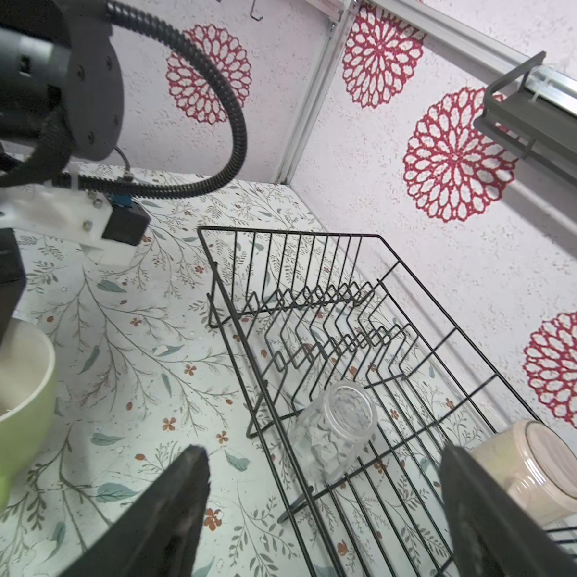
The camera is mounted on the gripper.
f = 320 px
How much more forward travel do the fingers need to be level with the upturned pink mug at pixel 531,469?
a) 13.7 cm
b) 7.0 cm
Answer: a)
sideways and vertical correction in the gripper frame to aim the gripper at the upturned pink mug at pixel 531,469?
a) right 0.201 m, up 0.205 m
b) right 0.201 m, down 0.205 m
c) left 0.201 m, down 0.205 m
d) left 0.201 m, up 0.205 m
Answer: b)
